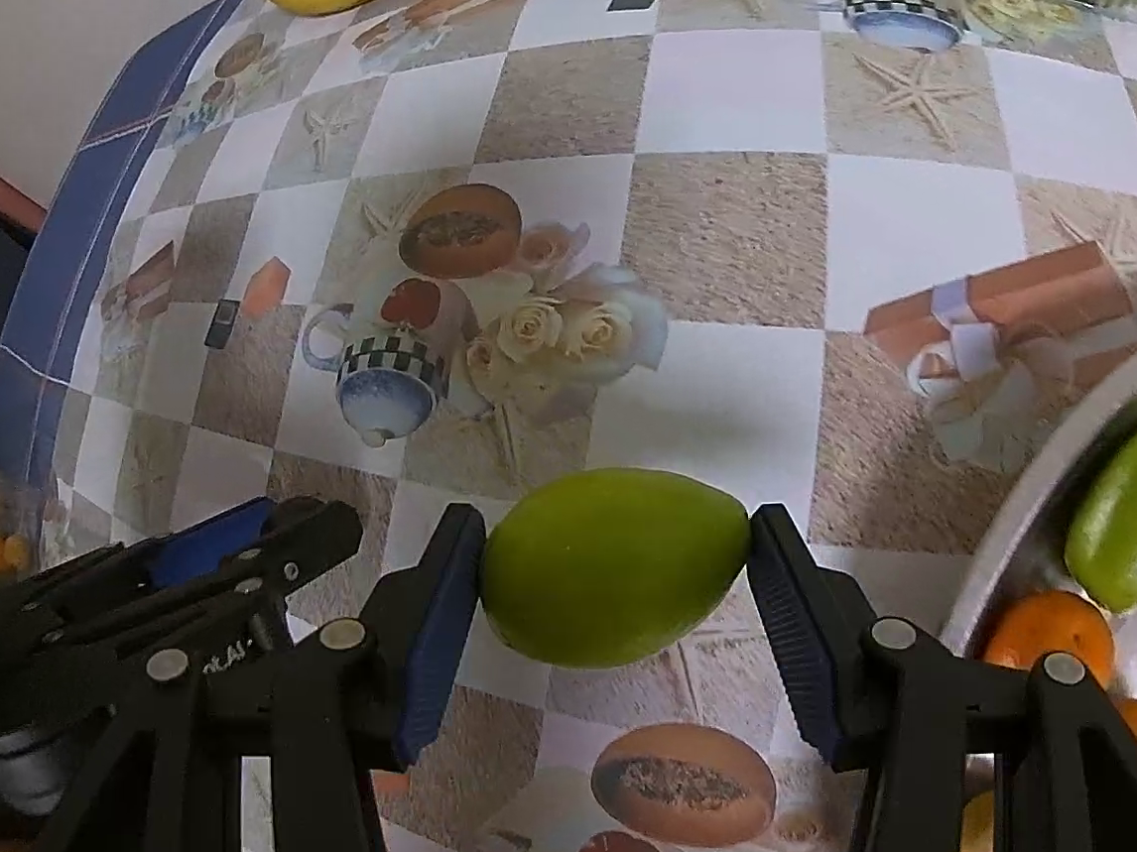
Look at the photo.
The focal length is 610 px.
Depth of the green mango at <613, 565> from the viewer? A rough figure will do. Tell me briefly.
Answer:
Approximately 0.10 meters.
0.08 meters wide hole, the green mango at <613, 565> pass or not
Answer:
Yes.
